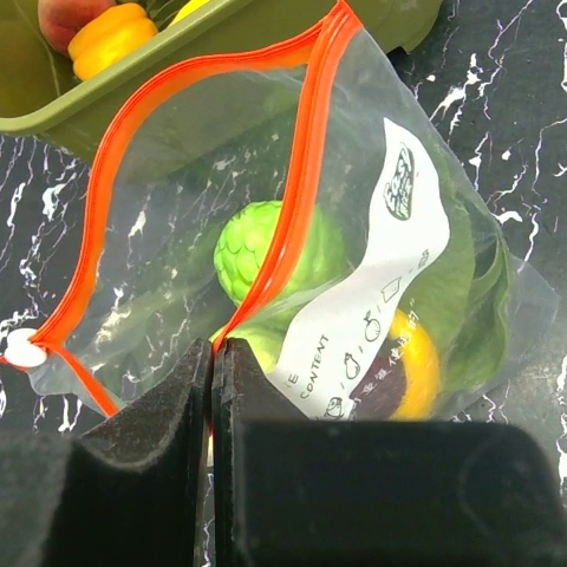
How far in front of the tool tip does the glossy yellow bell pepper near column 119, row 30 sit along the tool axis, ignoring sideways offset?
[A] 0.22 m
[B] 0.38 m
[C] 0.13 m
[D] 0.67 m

B

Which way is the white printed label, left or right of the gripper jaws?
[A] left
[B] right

B

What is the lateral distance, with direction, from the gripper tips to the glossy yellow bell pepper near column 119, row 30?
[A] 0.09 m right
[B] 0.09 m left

B

